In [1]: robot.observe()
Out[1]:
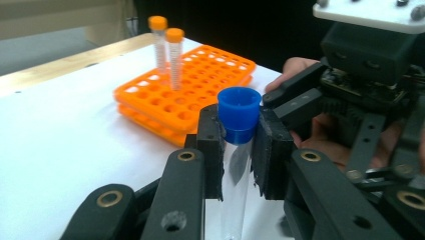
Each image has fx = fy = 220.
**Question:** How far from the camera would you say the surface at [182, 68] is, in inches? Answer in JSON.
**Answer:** {"answer_in": 14.3}

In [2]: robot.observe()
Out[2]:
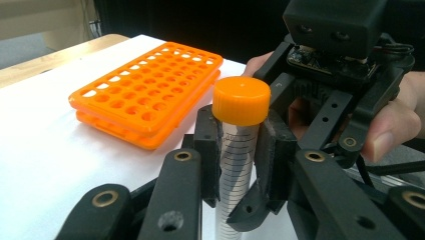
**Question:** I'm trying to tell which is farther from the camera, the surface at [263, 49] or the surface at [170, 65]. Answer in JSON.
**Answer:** {"answer": "surface at [263, 49]"}

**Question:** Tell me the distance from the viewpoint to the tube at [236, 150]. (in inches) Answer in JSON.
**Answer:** {"answer_in": 3.6}

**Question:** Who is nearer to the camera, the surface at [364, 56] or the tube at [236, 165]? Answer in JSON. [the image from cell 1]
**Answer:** {"answer": "tube at [236, 165]"}

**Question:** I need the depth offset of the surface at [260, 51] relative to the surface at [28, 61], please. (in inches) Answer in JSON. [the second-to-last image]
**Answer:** {"answer_in": -21.0}

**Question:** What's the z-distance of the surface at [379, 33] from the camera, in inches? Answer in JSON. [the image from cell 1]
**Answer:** {"answer_in": 4.9}

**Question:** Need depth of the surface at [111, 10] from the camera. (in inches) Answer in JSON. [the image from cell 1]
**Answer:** {"answer_in": 63.5}

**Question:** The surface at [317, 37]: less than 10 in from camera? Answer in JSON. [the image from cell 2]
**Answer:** {"answer": true}

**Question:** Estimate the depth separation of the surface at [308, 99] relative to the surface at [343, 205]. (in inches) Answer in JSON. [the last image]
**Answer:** {"answer_in": 3.7}

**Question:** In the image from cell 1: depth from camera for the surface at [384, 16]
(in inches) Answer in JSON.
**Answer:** {"answer_in": 4.5}

